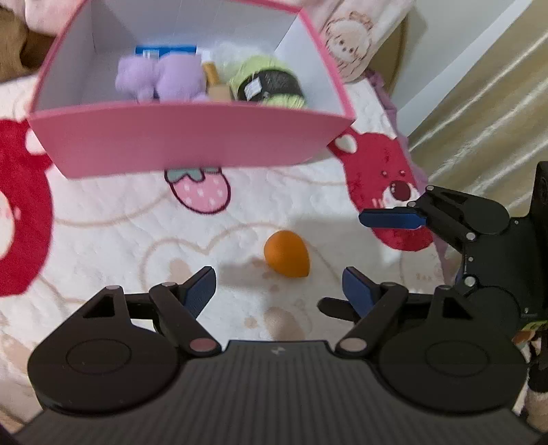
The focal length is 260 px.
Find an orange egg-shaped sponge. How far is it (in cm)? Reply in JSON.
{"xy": [286, 253], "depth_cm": 24.1}
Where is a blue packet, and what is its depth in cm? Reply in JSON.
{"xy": [164, 50], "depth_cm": 26.0}
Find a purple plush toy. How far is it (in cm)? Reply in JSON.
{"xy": [161, 79], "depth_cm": 21.9}
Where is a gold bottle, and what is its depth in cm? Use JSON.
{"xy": [212, 74], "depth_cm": 27.5}
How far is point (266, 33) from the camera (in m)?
0.308
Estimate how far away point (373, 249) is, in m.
0.315
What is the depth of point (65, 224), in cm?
18.1
